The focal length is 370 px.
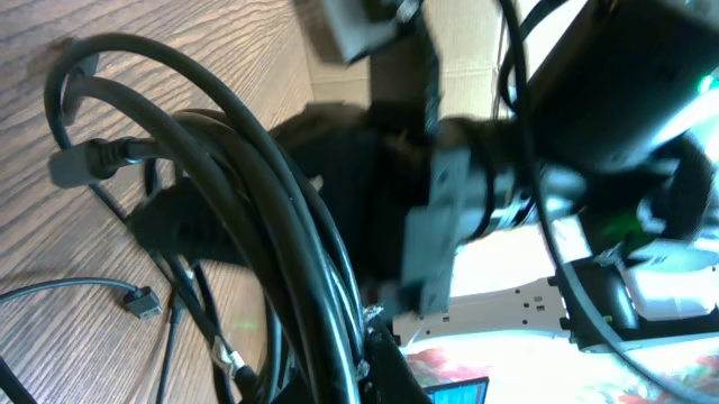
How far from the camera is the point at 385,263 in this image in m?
0.125

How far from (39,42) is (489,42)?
0.785 meters

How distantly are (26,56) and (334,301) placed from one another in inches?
8.04

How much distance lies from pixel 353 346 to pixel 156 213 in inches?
3.40

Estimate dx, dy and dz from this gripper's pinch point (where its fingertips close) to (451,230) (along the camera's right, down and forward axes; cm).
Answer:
(3.0, -2.5, 2.1)

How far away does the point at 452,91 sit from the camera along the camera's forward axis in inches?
33.19

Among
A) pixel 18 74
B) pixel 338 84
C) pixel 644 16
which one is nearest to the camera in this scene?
pixel 644 16

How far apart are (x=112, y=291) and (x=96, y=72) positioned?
13.0 centimetres

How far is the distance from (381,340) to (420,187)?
0.051 m

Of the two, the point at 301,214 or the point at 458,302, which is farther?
the point at 458,302

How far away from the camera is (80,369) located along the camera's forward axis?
0.189 m

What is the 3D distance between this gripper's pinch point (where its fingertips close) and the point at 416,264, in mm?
32

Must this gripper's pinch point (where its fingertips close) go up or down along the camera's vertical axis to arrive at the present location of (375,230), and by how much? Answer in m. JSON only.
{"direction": "up", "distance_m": 0.024}

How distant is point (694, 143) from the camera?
0.147 metres

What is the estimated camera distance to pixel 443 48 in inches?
30.86

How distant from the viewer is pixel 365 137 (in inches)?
4.82

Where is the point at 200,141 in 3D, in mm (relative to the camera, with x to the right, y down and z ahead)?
(-36, -14, 82)

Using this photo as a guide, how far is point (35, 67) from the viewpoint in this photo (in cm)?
17.5

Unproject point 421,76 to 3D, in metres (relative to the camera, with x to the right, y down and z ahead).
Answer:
(0.021, -0.042, 0.122)

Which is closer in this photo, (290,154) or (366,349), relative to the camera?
(366,349)

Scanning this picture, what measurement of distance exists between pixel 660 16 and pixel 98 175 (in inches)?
6.79

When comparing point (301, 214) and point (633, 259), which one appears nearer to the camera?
point (301, 214)

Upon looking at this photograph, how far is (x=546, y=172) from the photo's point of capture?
15.8 centimetres

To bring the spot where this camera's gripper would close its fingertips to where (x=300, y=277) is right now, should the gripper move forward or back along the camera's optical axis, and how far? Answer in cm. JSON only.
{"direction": "back", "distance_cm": 2.9}

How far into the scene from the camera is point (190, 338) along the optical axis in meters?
0.291

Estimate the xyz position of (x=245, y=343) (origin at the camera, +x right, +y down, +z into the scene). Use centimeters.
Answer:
(-12.4, 15.3, 39.3)

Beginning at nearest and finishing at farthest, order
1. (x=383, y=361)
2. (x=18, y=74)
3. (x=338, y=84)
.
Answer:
(x=383, y=361) → (x=18, y=74) → (x=338, y=84)
